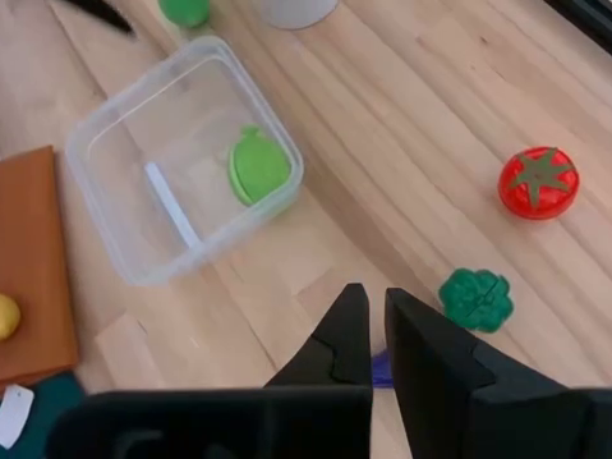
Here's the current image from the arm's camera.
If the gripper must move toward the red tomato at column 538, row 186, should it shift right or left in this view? right
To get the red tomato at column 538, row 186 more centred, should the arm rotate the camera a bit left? no
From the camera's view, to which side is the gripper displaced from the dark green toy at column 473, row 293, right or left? left
